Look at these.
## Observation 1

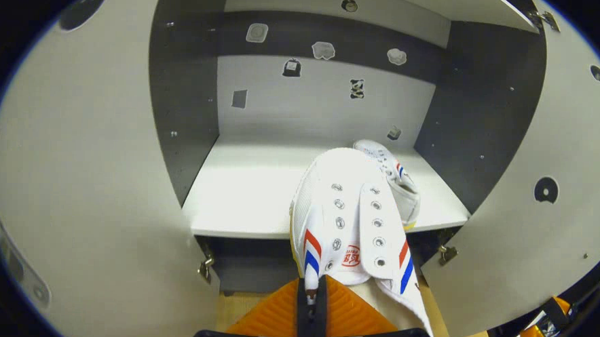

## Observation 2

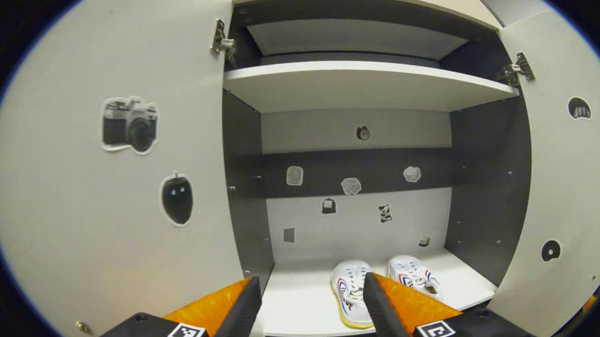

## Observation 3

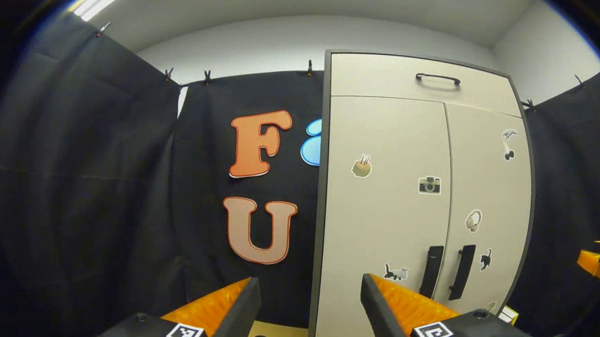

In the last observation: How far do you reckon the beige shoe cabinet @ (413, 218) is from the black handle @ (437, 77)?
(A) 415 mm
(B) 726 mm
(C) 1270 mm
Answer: (A) 415 mm
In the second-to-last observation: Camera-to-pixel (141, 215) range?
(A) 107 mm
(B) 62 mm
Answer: (A) 107 mm
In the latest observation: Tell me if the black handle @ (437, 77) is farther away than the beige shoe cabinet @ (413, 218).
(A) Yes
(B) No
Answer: (A) Yes
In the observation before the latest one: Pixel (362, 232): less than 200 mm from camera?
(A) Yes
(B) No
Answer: (B) No
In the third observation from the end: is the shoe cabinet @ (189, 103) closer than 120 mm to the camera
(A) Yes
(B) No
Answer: (B) No
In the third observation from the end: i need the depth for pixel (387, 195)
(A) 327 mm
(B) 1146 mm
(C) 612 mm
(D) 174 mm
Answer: (D) 174 mm
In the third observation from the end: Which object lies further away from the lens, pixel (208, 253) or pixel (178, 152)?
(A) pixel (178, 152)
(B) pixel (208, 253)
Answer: (B) pixel (208, 253)
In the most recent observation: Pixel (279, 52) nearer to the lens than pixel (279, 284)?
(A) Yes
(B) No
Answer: (B) No
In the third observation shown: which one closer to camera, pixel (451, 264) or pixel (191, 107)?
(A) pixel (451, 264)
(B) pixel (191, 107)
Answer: (A) pixel (451, 264)
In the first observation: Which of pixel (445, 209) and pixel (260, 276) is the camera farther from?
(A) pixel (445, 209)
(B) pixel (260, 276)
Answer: (B) pixel (260, 276)
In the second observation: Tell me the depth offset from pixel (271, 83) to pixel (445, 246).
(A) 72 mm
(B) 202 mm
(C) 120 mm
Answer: (B) 202 mm
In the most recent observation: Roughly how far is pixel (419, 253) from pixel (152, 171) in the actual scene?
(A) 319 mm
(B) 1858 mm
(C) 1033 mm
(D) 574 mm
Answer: (C) 1033 mm
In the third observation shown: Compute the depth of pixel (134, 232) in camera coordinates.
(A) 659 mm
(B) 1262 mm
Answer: (A) 659 mm
